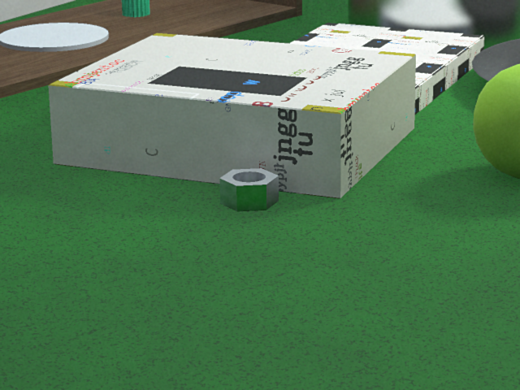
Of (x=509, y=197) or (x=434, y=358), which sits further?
(x=509, y=197)

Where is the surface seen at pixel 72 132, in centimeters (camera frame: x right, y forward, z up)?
(-12.6, 96.2, 4.2)

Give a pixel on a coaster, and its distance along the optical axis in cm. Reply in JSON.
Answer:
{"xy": [54, 36], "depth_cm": 128.7}

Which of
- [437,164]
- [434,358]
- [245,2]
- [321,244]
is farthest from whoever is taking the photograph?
[245,2]

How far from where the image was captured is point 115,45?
4.170 feet

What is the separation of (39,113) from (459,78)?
346mm

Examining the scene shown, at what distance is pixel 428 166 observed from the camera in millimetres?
960

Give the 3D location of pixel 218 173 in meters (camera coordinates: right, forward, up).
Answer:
(-0.027, 0.929, 0.014)

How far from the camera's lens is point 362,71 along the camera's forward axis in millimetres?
979

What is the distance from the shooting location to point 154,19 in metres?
1.368

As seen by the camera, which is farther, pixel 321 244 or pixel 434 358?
pixel 321 244

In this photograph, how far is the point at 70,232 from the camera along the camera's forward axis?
851 mm

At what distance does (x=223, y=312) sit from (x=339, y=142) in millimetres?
190

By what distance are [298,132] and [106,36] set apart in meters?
0.435

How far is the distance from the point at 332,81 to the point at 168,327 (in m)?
0.289

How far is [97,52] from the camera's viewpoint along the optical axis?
1.246m

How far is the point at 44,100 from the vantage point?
1133 millimetres

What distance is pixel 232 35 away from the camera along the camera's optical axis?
4.402 feet
